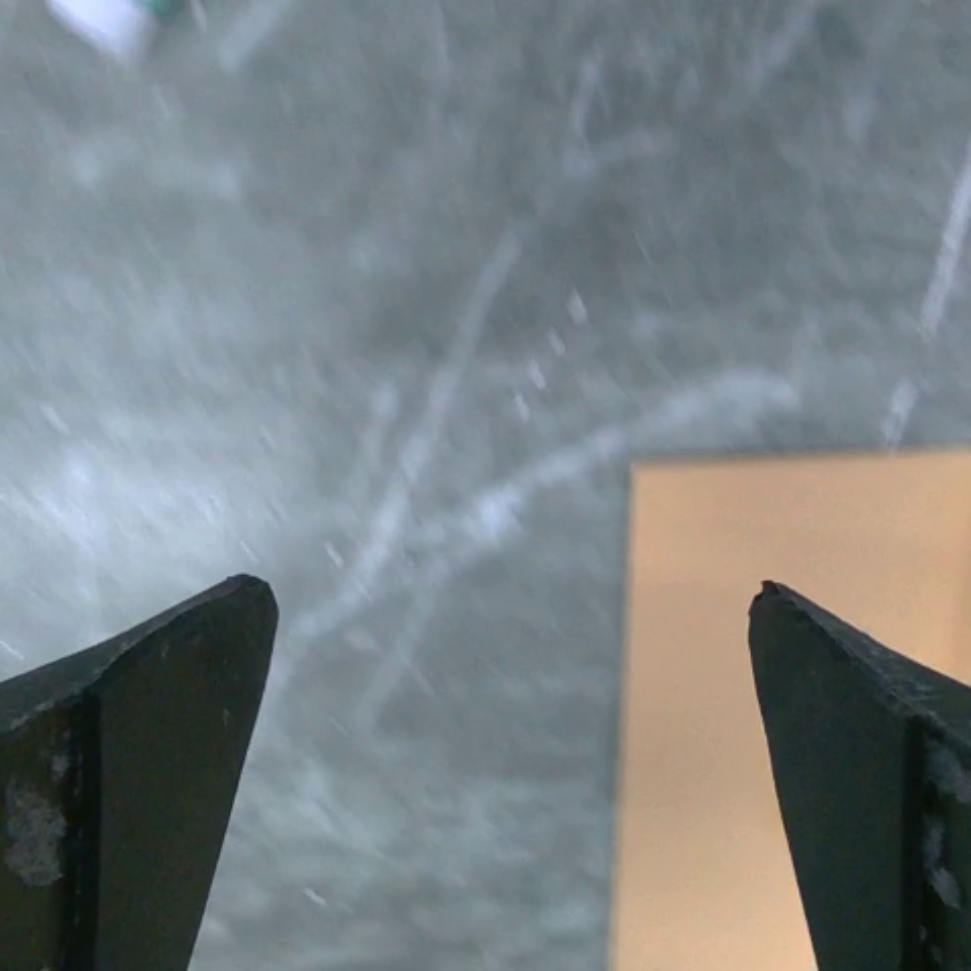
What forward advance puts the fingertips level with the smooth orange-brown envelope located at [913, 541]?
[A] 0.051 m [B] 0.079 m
B
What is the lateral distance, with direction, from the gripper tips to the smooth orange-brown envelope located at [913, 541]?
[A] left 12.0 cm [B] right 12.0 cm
B
